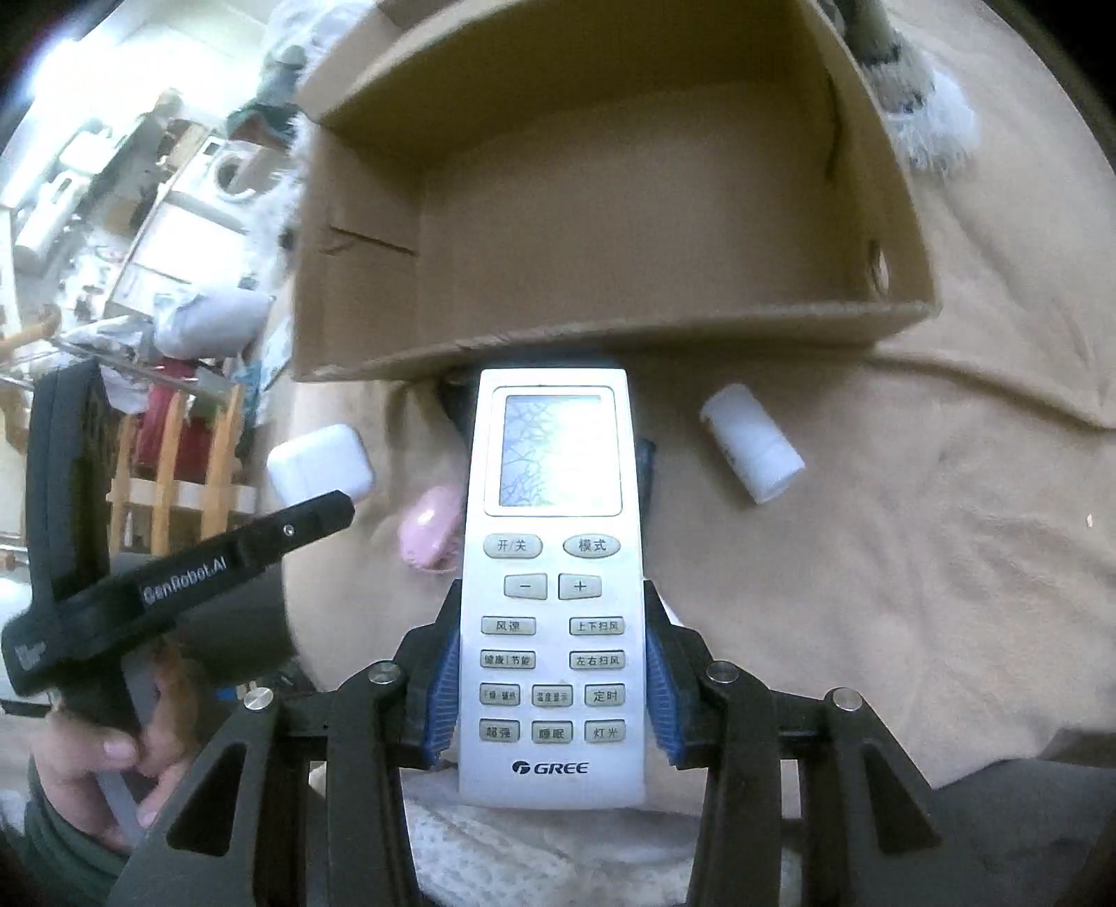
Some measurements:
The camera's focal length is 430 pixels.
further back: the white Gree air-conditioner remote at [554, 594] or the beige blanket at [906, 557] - The beige blanket
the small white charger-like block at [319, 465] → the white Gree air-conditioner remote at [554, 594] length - 12.2 centimetres
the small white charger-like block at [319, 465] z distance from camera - 16.2 centimetres
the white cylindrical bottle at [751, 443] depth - 15.1 centimetres
